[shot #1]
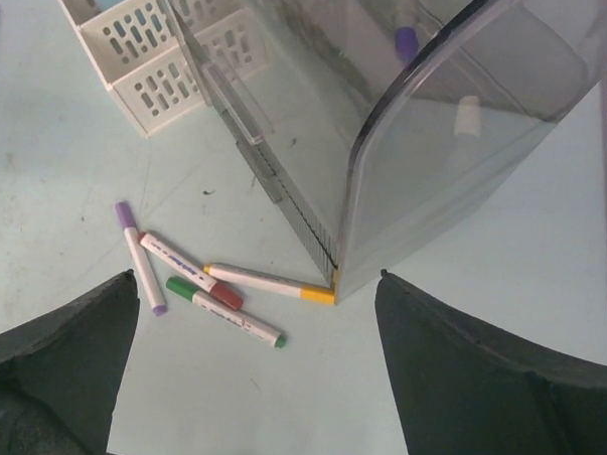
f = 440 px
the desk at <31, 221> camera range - 430 millimeters
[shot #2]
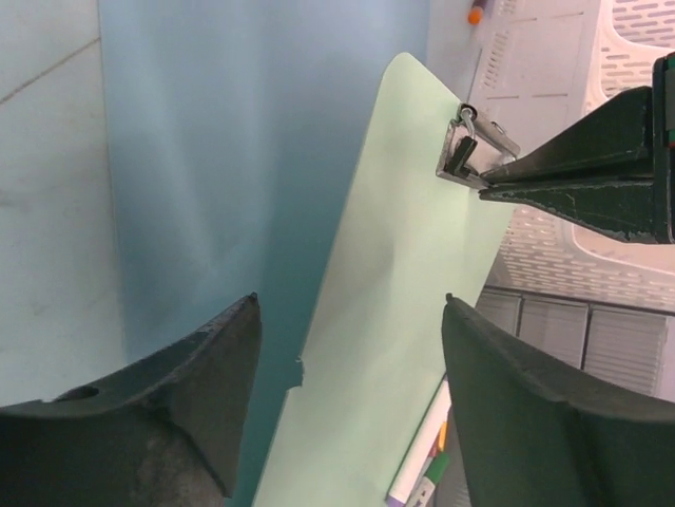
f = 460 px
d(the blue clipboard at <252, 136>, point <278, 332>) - 84 millimeters
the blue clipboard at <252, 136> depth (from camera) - 175 millimeters
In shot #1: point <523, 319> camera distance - 380 millimeters
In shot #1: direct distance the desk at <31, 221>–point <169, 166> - 158 millimeters
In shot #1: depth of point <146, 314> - 395 millimeters
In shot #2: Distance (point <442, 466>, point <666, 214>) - 318 millimeters
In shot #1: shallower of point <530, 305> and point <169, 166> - point <530, 305>
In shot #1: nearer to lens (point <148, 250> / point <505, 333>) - point <505, 333>
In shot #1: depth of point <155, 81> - 398 millimeters
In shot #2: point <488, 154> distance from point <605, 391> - 135 millimeters
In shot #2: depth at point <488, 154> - 190 millimeters
